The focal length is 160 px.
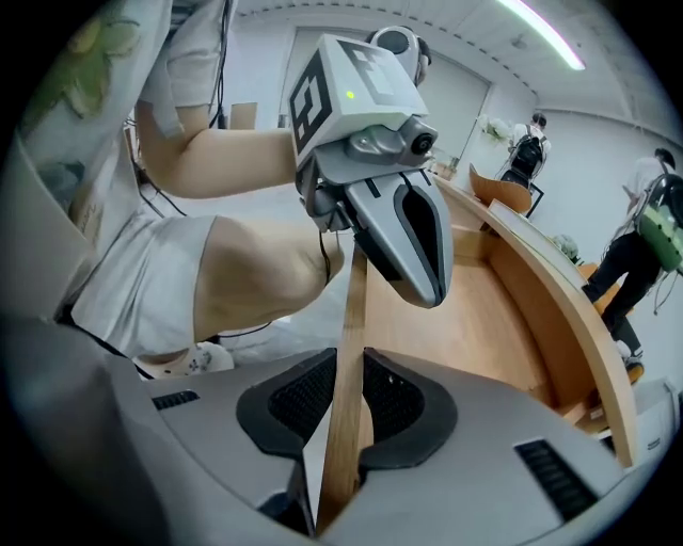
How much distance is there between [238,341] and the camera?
398 millimetres

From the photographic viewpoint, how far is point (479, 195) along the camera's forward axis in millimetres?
380

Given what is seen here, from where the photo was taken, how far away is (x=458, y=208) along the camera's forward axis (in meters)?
0.37

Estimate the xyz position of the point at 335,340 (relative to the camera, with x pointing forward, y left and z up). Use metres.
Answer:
(0.479, 0.040, -0.215)

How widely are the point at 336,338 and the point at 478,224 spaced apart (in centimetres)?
49.4

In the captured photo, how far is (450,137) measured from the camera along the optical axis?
6.693 feet

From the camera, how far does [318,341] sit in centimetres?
46.4

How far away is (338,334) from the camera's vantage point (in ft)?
1.63

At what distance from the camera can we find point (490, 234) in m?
0.29

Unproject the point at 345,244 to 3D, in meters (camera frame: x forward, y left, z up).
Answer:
(0.848, 0.018, 0.146)

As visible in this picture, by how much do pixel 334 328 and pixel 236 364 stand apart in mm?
311

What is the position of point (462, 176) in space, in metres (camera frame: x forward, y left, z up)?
(0.479, -0.430, 0.361)

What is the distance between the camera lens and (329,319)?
526 millimetres

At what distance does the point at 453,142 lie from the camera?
209.0cm
